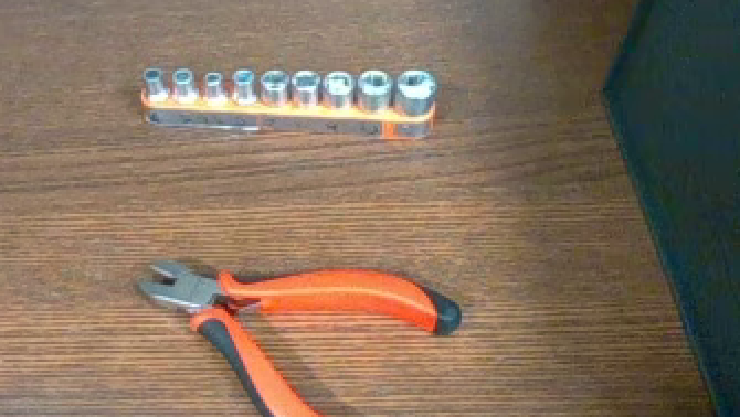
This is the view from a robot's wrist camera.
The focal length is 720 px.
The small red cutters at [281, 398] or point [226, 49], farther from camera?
Point [226, 49]

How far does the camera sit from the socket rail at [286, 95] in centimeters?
Approx. 29.4 centimetres

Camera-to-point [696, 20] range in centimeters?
Approx. 25.3 centimetres

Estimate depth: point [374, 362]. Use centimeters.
Approx. 23.9 centimetres

